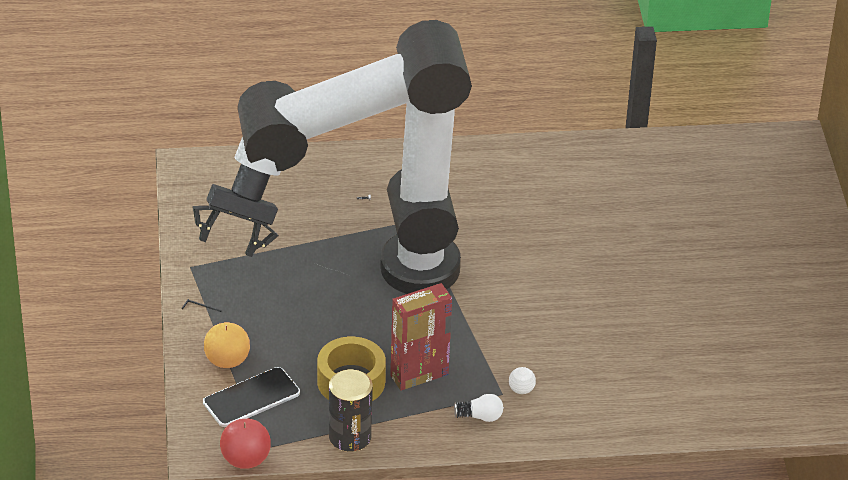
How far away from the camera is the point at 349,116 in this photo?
421.3 centimetres

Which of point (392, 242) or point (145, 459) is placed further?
point (145, 459)

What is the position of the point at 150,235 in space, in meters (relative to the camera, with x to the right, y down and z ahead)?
(-0.572, -0.009, 5.606)

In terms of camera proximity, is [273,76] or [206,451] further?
[273,76]

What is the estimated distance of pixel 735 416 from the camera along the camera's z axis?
4.224 meters

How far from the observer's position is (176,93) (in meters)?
5.951

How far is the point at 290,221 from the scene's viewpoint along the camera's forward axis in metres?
4.533

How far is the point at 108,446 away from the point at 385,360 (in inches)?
43.44

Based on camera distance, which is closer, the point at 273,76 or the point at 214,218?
the point at 214,218

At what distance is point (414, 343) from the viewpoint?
418.5 centimetres

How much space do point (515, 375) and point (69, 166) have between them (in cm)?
182.2

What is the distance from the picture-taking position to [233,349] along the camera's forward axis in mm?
4227

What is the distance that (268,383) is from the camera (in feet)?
13.900

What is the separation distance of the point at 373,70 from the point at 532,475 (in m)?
1.230

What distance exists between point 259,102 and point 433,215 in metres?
0.332

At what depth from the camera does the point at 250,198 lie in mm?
4305

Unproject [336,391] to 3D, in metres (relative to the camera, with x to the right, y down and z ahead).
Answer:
(-0.133, 0.230, 4.069)
